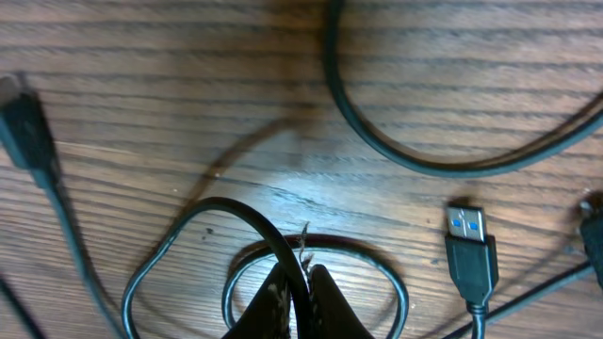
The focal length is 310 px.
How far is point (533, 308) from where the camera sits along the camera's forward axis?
5.94 inches

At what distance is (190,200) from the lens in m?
0.122

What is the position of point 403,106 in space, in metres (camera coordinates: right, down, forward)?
(0.032, -0.021, 0.098)

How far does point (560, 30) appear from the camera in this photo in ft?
0.276

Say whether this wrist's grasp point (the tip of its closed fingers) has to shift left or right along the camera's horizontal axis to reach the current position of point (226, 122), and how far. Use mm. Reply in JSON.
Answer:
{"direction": "left", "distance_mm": 25}

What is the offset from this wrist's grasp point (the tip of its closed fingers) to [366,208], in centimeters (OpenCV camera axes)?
(2.6, -1.9, 2.6)

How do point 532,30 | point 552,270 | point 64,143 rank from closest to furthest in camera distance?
point 532,30 → point 64,143 → point 552,270

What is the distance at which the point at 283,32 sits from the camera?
87 millimetres

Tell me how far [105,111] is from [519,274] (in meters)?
0.182

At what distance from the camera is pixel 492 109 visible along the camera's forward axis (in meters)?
0.097

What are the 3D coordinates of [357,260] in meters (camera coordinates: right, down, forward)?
(0.025, 0.040, 0.137)

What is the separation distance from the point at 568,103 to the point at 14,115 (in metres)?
0.178

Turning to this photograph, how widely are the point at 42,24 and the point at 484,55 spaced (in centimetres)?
12.9

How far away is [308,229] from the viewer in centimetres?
12.8

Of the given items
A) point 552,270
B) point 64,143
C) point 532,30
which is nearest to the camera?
point 532,30

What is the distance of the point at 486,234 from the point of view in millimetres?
122

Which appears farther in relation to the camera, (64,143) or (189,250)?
(189,250)

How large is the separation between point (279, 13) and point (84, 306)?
0.183m

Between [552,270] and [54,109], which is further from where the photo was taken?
[552,270]

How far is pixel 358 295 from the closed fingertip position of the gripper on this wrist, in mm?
69

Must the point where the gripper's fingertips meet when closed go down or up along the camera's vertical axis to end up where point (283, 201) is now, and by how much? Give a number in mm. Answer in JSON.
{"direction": "up", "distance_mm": 21}

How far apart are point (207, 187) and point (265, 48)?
0.057m

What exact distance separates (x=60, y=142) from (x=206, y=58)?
6.6 centimetres

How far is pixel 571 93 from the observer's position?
0.093 meters

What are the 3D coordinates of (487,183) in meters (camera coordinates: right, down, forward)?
(0.068, 0.005, 0.112)

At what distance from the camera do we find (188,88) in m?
0.098
